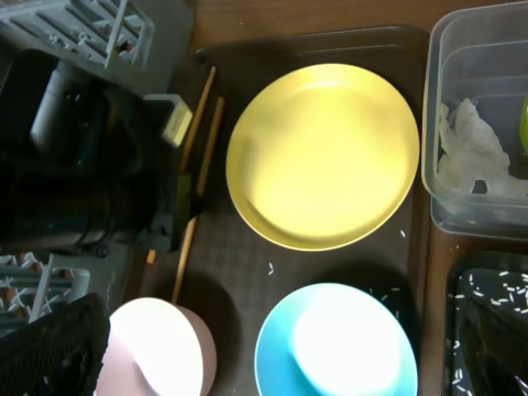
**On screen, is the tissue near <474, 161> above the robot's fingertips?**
yes

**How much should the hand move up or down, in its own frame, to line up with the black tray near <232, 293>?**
down: 0.159 m

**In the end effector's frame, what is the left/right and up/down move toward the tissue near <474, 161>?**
right: 0.153 m, down: 0.021 m

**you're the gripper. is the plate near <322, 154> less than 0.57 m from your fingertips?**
yes

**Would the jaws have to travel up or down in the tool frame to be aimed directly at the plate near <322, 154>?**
down

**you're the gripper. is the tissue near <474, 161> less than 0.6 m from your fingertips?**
yes

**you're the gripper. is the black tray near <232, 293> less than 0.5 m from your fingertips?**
yes

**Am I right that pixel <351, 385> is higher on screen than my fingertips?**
no

